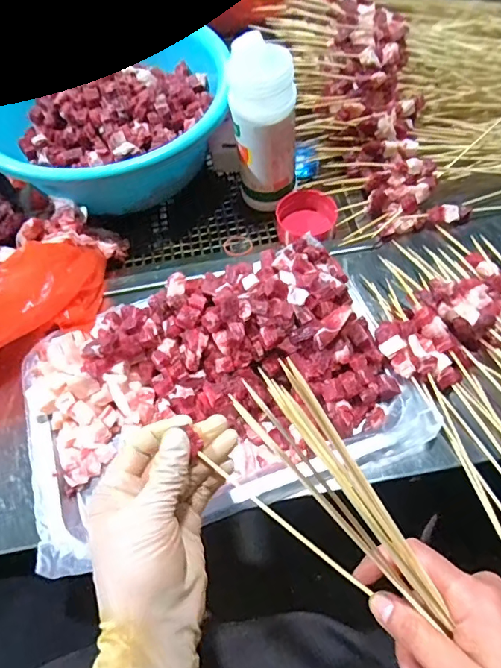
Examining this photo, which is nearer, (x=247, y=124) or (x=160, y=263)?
(x=247, y=124)

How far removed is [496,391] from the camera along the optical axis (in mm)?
387

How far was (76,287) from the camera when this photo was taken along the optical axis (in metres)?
0.438

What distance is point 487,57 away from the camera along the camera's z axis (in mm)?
505

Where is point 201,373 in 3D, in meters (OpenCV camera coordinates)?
(-0.042, 0.033, 0.395)

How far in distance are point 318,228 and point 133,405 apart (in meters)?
0.278

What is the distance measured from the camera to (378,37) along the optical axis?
466 mm

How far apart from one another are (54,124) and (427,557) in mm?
583

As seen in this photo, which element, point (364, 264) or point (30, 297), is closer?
point (30, 297)

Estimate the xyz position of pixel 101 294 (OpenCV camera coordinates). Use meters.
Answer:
(-0.150, -0.040, 0.467)

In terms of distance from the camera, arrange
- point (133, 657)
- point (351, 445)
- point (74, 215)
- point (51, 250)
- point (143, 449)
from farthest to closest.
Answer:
1. point (74, 215)
2. point (51, 250)
3. point (351, 445)
4. point (143, 449)
5. point (133, 657)

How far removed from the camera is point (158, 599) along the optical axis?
240 millimetres

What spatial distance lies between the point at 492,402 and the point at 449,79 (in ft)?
1.158

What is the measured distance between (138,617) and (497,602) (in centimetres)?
18.0

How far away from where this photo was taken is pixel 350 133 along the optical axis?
1.631ft

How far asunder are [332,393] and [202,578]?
0.168m

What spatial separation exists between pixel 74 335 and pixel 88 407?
0.075 m

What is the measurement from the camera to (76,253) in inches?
17.86

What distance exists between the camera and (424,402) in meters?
0.384

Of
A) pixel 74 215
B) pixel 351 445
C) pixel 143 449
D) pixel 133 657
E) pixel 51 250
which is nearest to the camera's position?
pixel 133 657

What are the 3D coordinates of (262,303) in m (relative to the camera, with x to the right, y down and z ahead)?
(0.009, -0.024, 0.373)

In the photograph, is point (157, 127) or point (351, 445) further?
point (157, 127)

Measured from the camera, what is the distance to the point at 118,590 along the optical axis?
0.239 metres
